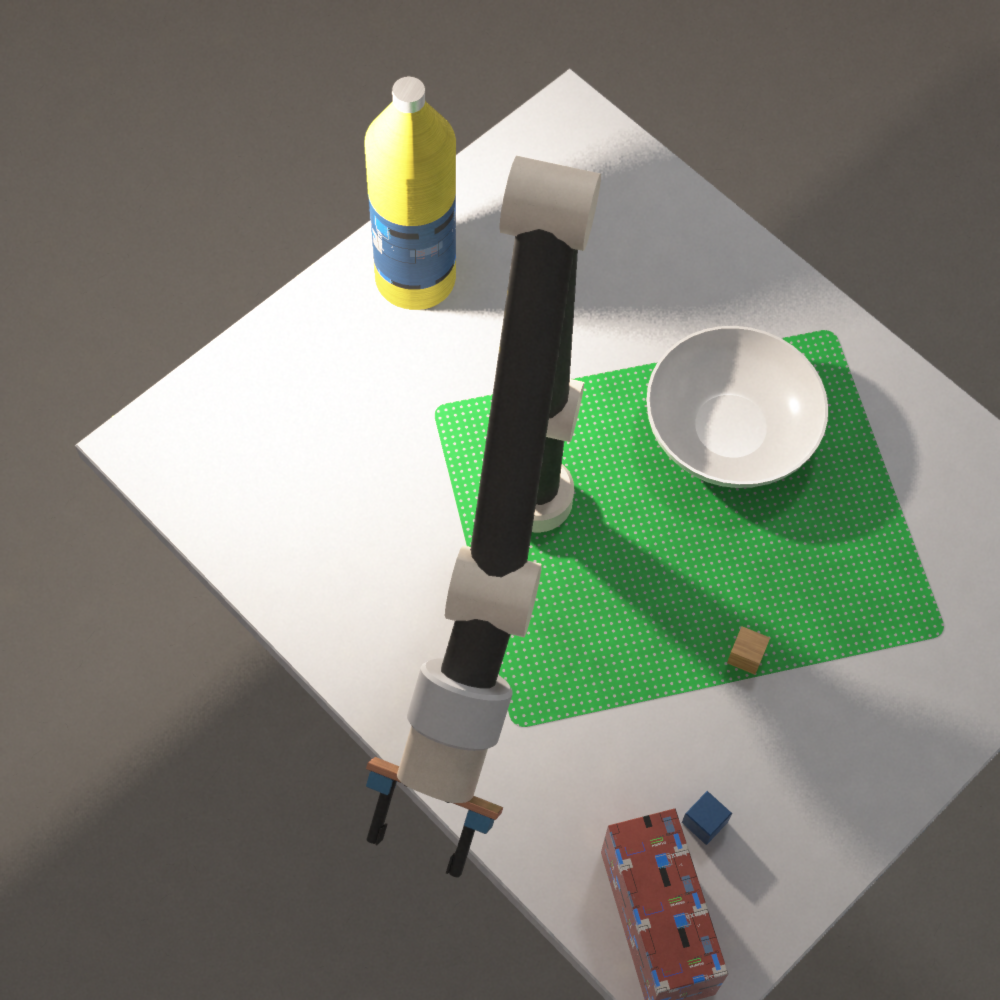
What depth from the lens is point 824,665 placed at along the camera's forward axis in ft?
5.808

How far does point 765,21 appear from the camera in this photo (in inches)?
127.84

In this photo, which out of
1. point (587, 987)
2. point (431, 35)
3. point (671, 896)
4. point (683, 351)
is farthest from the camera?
point (431, 35)

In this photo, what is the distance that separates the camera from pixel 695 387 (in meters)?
1.897

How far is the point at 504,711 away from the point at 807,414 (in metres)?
0.642

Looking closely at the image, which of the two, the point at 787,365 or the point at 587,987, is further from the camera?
the point at 587,987

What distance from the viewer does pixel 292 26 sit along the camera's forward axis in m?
3.218

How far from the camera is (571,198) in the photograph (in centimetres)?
126.2

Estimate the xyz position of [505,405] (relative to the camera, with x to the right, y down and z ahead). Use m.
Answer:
(0.004, -0.068, 1.307)

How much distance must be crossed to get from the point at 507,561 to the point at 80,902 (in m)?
1.418

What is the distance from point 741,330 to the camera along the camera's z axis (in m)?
1.881

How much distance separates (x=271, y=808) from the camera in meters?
2.582

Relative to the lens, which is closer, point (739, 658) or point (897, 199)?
point (739, 658)

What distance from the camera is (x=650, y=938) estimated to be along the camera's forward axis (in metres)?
1.558

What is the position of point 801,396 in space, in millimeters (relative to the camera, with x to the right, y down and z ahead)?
(312, -107, 1878)

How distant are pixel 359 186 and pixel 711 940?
1811 millimetres

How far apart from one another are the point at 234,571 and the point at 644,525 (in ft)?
1.358
